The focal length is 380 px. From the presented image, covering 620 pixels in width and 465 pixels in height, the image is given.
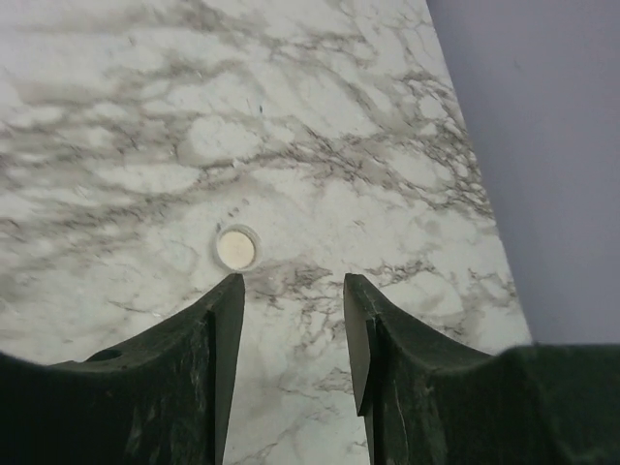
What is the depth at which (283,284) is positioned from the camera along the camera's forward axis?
323mm

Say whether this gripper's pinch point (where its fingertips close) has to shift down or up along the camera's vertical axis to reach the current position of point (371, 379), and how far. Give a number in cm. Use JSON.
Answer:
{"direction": "down", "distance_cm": 1.8}

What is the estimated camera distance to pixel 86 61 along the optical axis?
0.293 meters

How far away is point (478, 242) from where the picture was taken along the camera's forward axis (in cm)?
49.2

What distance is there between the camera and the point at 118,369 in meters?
0.059

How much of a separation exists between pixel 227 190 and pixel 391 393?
27.1 cm

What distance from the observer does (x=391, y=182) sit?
0.438m

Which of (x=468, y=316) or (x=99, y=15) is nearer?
(x=99, y=15)

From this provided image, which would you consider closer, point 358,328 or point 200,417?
point 200,417

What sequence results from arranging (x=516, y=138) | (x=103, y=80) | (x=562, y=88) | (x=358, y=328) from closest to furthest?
(x=358, y=328)
(x=103, y=80)
(x=562, y=88)
(x=516, y=138)

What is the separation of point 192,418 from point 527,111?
603 millimetres

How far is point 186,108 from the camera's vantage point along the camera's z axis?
0.327 m

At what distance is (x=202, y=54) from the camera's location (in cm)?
35.4

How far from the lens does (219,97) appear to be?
34.9 cm

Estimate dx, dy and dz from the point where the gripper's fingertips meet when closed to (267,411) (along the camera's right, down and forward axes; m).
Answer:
(-0.026, 0.114, 0.134)

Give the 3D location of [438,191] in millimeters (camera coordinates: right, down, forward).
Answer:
(160, -54, 480)

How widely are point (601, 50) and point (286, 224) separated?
17.87 inches

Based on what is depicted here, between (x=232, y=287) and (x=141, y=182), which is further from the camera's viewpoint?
(x=141, y=182)

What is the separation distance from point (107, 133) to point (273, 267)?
16.5cm

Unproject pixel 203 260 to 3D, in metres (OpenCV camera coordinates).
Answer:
(-0.083, 0.020, 0.294)

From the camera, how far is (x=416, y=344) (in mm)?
80

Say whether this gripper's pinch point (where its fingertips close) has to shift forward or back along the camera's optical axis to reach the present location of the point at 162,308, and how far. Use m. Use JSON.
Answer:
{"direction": "forward", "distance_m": 0.118}

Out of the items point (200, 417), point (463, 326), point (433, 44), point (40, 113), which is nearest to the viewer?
point (200, 417)

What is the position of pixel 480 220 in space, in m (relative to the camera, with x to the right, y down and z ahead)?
(0.227, -0.019, 0.510)

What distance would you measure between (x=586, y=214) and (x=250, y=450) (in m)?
0.478

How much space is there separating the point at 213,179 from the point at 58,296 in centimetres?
14.1

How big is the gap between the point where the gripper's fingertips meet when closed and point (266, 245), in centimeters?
18.1
